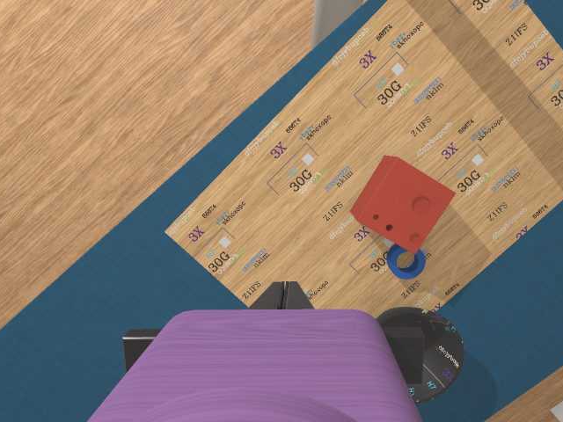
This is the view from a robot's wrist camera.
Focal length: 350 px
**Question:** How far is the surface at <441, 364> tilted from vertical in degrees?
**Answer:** ~24°

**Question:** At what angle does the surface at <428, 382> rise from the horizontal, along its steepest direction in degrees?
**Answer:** ~68°

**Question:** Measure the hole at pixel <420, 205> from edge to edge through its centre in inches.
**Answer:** ~0.9 inches

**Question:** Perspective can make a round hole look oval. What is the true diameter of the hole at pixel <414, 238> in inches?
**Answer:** ~0.5 inches

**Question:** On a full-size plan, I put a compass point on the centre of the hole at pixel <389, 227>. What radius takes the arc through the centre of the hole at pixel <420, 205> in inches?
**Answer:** ~1.9 inches

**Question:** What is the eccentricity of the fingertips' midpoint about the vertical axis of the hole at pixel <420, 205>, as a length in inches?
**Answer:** ~6.2 inches

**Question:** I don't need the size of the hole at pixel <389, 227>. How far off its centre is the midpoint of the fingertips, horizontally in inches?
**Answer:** ~4.9 inches

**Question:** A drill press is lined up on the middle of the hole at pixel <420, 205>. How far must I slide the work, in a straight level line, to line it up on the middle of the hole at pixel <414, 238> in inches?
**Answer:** ~1.7 inches

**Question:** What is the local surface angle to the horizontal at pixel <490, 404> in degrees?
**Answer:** ~0°

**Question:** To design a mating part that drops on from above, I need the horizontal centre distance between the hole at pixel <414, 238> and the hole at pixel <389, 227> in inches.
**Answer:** ~1.4 inches

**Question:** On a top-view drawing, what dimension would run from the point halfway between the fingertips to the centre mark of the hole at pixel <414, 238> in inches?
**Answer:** ~6.3 inches

